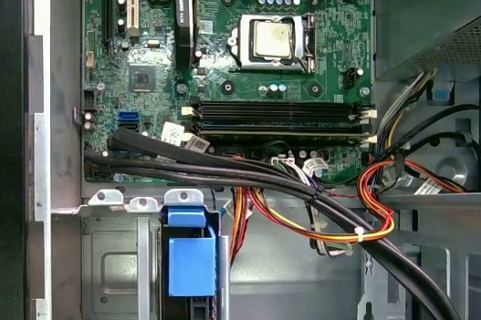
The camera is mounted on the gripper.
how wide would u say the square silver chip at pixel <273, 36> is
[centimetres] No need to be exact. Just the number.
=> 3
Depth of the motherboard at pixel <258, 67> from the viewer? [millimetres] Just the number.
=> 300
